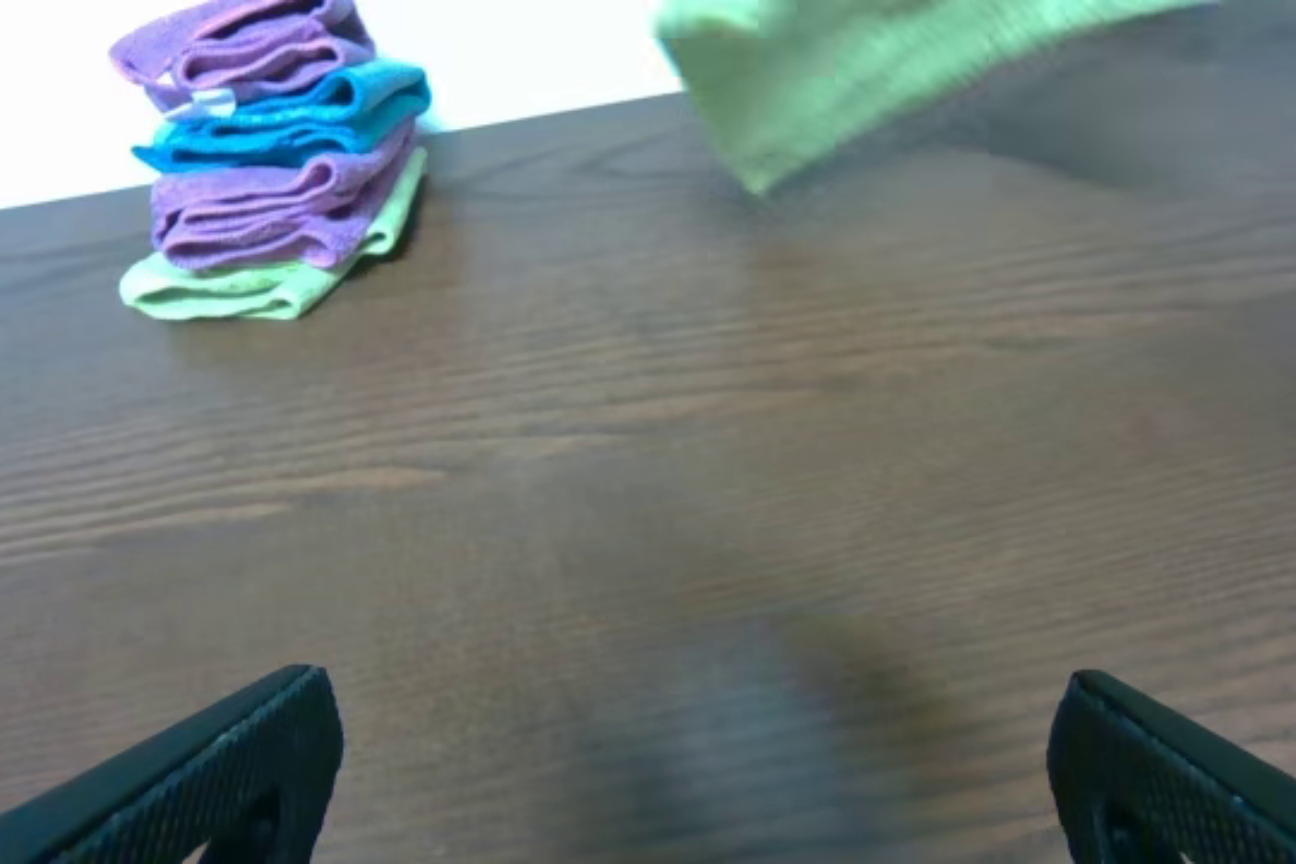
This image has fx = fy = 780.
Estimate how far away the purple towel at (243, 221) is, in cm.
39.5
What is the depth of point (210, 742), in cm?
7.2
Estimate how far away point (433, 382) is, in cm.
36.3
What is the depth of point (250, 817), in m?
0.080
